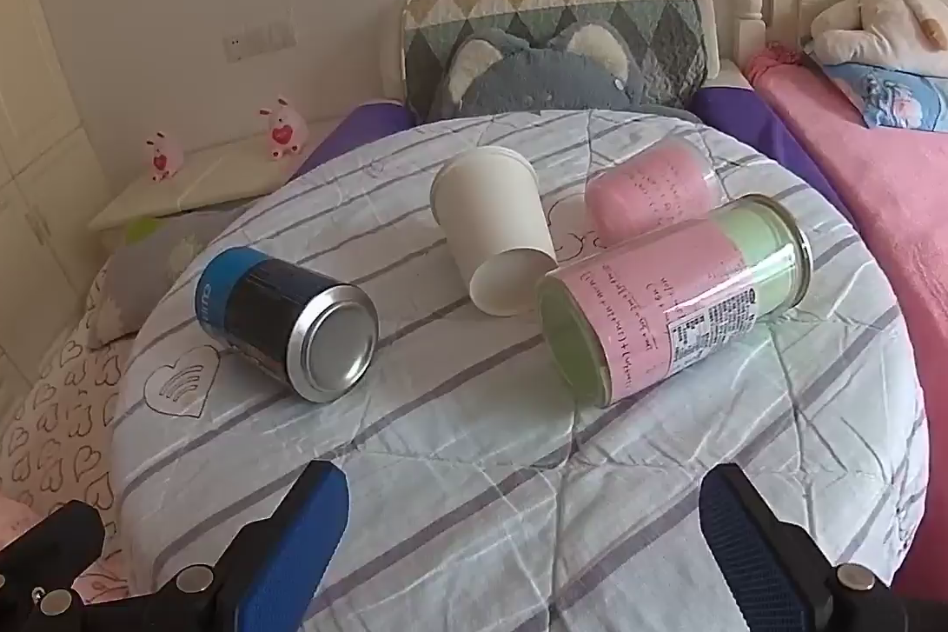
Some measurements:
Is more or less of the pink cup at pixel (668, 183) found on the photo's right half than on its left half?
more

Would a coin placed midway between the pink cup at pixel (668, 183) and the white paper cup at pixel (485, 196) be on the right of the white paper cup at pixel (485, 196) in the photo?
yes

